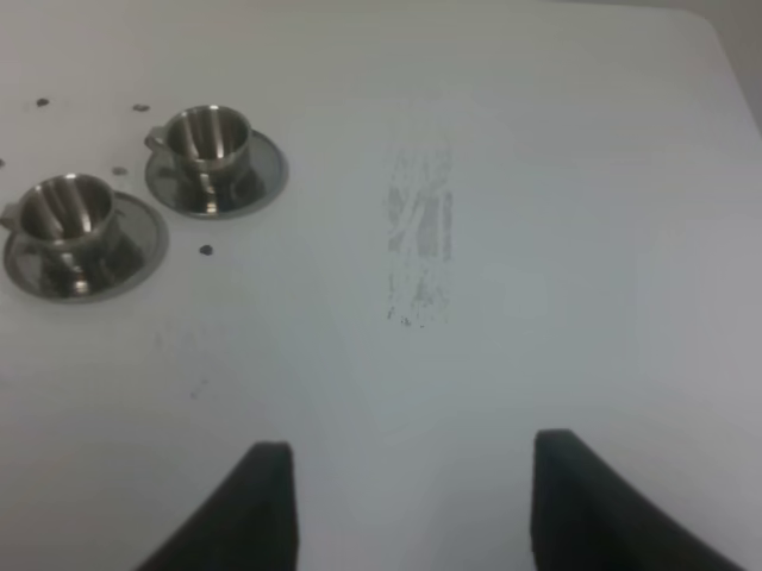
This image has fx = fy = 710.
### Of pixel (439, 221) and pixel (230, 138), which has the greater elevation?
Pixel (230, 138)

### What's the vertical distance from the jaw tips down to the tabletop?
23.8 cm

